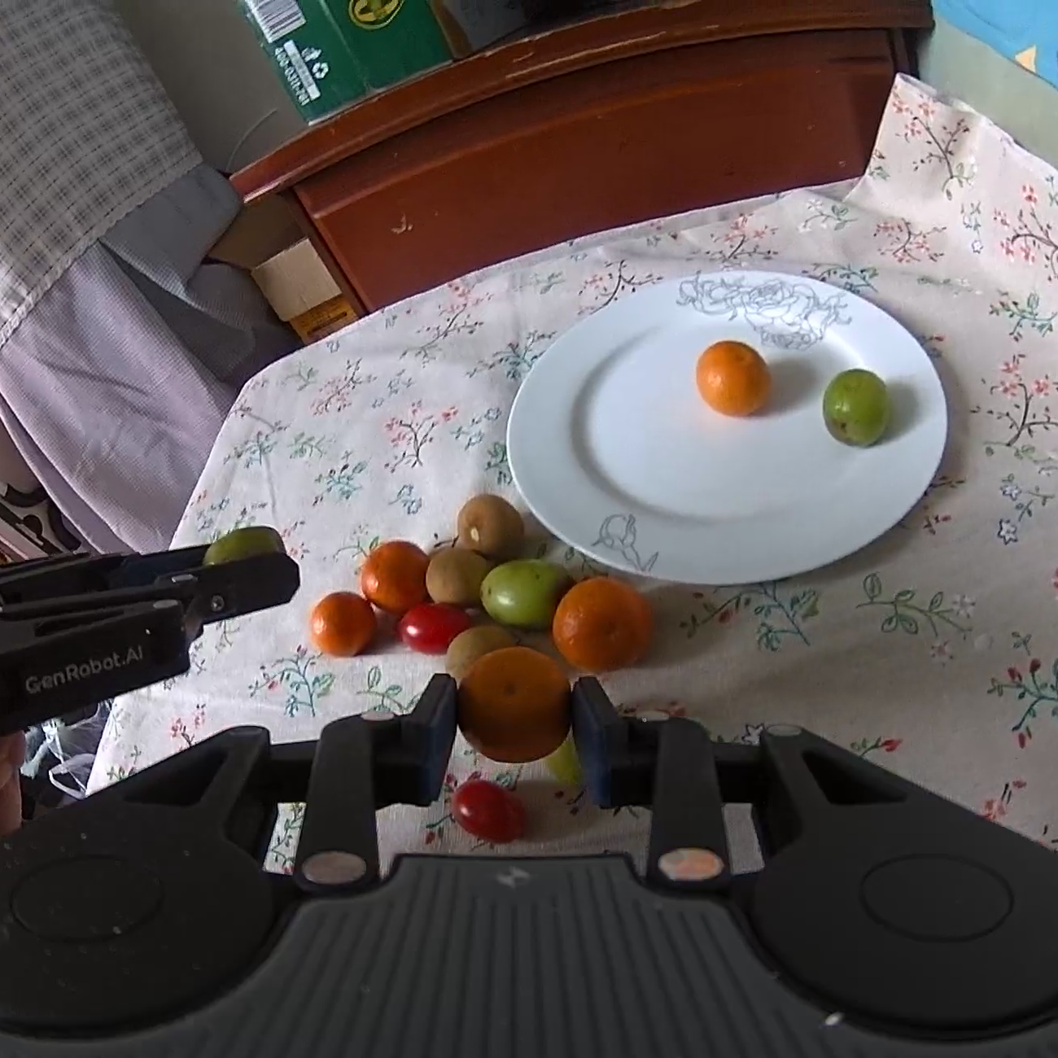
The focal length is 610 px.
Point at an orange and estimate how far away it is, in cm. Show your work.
Pixel: (512, 703)
Endpoints: (513, 647), (513, 762)
Apparent span = 762 - 647 = 115 px
Real span ≈ 2.7 cm
Distance from the camera = focal length × real span / apparent span = 610 × 2.7 / 115 = 14.3 cm
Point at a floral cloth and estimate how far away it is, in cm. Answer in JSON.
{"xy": [987, 652], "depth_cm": 15.4}
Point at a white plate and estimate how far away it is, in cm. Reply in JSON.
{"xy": [662, 487], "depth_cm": 24.4}
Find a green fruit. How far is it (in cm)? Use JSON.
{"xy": [855, 402], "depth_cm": 20.2}
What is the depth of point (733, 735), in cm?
17.9
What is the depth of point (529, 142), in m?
0.327
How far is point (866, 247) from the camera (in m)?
0.292
